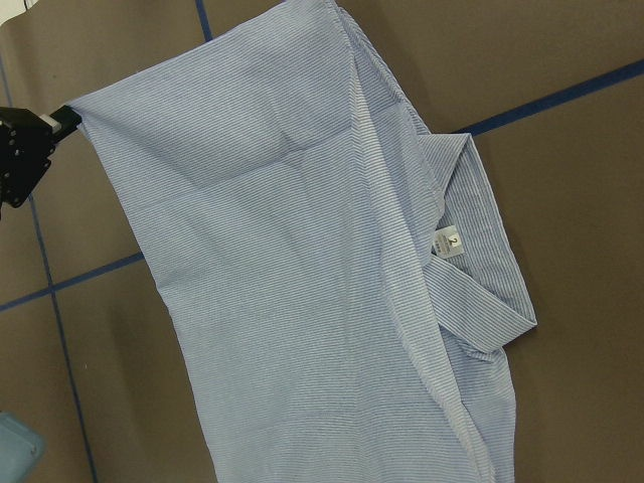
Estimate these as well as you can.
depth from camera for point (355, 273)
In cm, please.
42.2 centimeters
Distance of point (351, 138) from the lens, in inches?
16.2 inches
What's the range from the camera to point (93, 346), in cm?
65.4 centimeters
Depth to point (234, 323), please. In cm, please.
50.4 centimeters
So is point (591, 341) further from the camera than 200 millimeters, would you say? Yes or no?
Yes
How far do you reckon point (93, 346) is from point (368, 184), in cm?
48.9 centimeters
